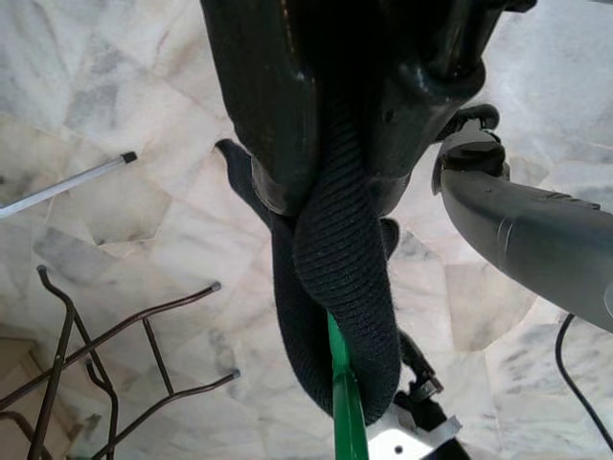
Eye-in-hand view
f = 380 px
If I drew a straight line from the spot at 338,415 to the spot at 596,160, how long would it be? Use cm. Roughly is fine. 99 cm
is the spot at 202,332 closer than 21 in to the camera no
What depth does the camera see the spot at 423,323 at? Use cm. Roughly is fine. 110 cm
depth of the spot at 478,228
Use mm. 346 mm
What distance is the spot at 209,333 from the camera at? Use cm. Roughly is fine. 124 cm
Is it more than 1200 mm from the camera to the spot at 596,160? no
